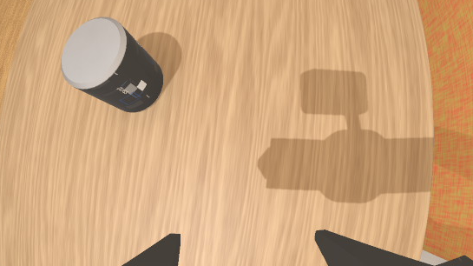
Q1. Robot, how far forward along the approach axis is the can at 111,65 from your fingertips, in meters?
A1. The can at 111,65 is 0.107 m ahead.

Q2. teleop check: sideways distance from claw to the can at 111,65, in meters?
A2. From here, 0.102 m left.

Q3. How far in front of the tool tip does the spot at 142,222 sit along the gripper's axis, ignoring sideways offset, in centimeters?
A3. 17.4 cm ahead.

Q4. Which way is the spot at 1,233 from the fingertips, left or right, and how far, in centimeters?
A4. Approximately 36.0 cm left.

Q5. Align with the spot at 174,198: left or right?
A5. Left for the spot at 174,198.

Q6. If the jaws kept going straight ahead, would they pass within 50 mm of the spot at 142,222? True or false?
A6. False.

